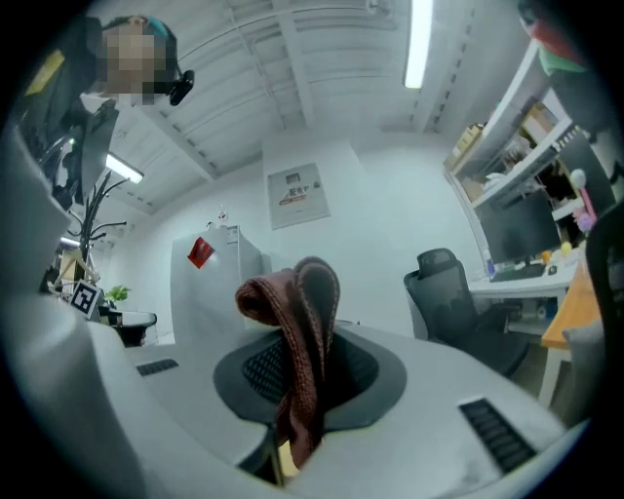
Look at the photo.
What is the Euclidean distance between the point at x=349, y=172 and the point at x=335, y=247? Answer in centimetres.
68 centimetres.

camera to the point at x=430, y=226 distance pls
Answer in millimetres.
1160 millimetres.

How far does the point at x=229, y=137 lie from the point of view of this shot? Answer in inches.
55 inches.

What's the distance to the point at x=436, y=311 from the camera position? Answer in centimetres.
74 centimetres.

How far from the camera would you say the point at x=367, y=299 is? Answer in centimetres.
90 centimetres.

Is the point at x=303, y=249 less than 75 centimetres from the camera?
No.

